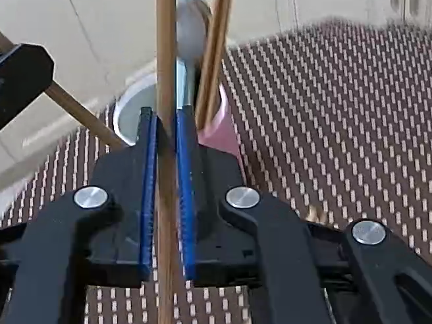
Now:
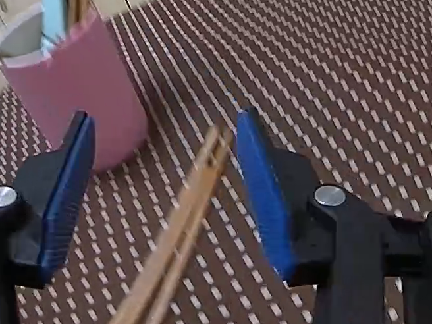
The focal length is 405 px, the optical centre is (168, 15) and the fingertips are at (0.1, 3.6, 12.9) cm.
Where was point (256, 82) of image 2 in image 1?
[324, 142]
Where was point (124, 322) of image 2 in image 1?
out of view
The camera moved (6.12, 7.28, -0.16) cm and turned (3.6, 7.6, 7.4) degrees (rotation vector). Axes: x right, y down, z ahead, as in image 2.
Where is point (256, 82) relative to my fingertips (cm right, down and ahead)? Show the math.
In image 1: (324, 142)
Lens distortion: too large to triangulate
Depth ≈ 31.8 cm
Right of the camera ≈ 7.1 cm
Down from the camera ≈ 5.4 cm
From the fingertips = (right, down, depth) - fingertips = (7.1, 5.4, 31.8) - (0.1, 3.6, 12.9) = (7.0, 1.8, 18.9) cm
Between the fingers? no
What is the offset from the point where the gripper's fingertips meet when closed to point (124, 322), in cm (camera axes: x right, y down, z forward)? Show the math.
In image 1: out of view, so can't triangulate
Depth ≈ 17.4 cm
Right of the camera ≈ -2.4 cm
Down from the camera ≈ 16.8 cm
From the fingertips = (right, down, depth) - fingertips = (-2.4, 16.8, 17.4) - (0.1, 3.6, 12.9) = (-2.5, 13.2, 4.5) cm
Between the fingers? no
